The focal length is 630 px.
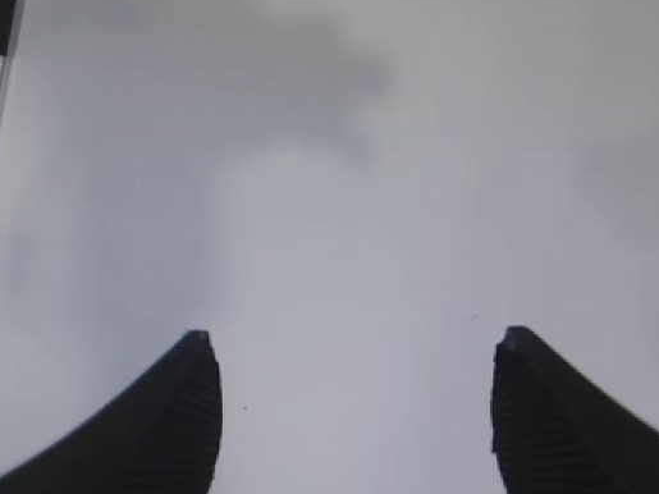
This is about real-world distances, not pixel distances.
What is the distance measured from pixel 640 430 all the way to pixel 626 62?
321 millimetres

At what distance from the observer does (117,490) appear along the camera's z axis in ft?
0.24

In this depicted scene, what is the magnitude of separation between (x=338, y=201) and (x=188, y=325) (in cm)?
10.1

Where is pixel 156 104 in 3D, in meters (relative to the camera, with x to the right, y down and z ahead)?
(-0.089, -0.074, 0.327)

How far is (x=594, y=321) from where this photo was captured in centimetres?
35.2

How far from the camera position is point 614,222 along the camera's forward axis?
0.35 metres

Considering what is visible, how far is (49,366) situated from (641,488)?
313 mm

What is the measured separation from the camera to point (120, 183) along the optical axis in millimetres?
327

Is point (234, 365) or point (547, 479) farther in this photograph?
point (234, 365)

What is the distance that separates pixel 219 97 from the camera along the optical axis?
0.33 meters

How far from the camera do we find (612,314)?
35.3 cm

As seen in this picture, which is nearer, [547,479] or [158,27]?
[547,479]

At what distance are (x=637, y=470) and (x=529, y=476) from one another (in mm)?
31

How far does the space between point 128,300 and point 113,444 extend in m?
0.26

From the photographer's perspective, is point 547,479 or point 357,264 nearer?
point 547,479

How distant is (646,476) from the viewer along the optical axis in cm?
7.1

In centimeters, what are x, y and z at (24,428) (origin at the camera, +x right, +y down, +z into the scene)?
(-15.1, 9.0, 32.8)

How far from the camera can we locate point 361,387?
34.2 cm

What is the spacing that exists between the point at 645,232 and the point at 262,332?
8.76 inches

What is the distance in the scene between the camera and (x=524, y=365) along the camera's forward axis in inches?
3.96

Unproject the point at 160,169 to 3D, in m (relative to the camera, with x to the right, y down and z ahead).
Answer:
(-0.087, -0.040, 0.328)
